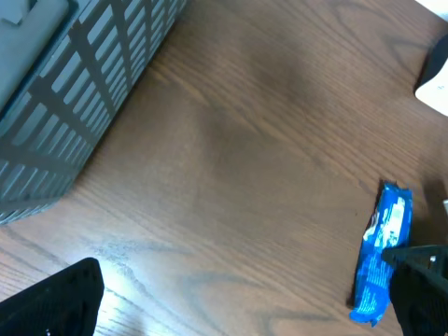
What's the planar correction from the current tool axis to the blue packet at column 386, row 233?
right by 20.3cm; down by 20.1cm
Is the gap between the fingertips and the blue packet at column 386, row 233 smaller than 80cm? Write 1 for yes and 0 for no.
1
